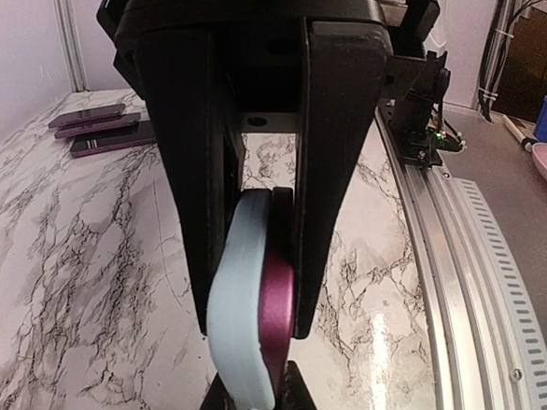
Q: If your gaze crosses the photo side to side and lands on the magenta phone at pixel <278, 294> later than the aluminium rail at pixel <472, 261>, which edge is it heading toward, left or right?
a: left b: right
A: a: left
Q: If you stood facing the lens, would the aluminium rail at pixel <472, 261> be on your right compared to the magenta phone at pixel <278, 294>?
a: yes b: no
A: b: no
